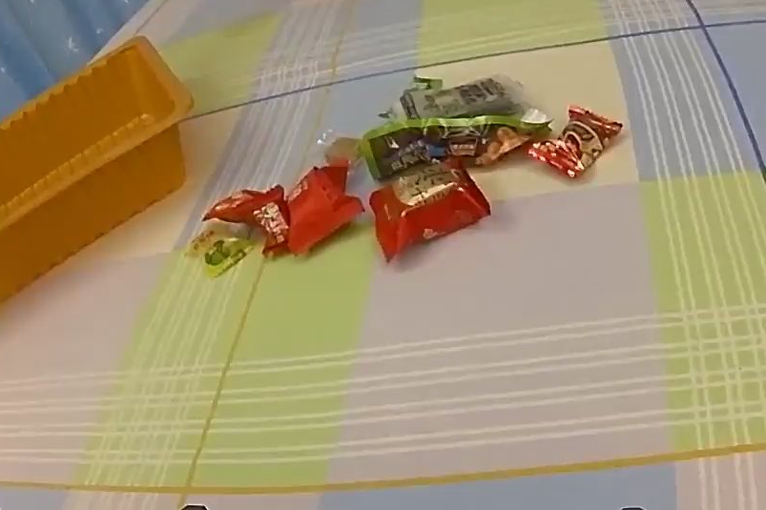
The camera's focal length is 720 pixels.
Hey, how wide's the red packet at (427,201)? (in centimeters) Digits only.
3.9
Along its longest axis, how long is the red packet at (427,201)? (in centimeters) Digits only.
5.9
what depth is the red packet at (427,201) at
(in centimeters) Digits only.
37.1
